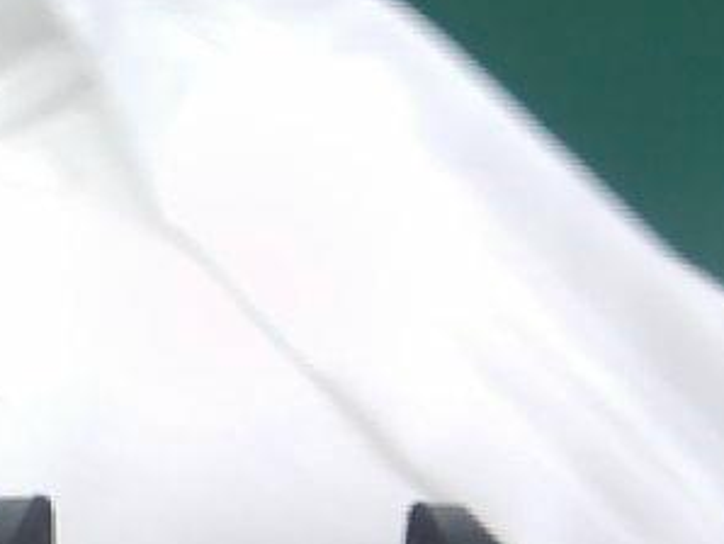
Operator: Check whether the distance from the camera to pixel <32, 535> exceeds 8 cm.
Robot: yes
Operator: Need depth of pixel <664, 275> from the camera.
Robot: Close to 22.3 cm.
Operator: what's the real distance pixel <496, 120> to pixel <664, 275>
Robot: I get 4.4 cm.
